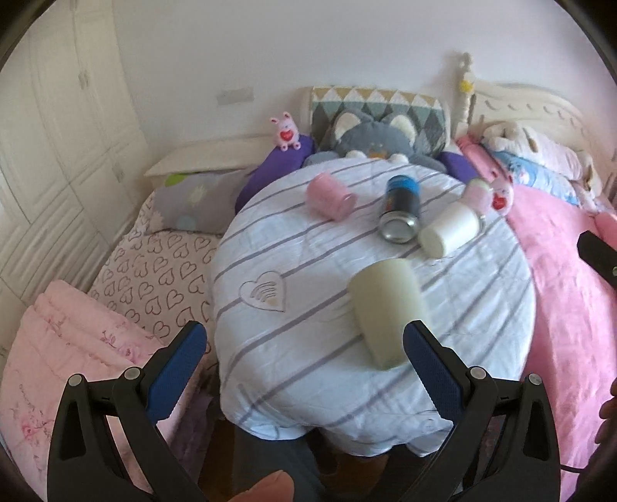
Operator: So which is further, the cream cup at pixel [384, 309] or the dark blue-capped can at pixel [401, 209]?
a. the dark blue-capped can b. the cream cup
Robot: a
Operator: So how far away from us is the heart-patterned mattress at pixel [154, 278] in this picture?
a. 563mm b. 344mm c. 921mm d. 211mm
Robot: c
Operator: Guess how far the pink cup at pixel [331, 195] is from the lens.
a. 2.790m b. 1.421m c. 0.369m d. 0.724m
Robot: c
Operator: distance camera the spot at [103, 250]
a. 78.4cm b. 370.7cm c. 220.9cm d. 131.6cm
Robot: d
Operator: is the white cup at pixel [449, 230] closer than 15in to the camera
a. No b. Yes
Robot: b
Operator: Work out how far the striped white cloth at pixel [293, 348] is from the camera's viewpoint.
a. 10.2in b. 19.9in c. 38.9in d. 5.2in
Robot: a
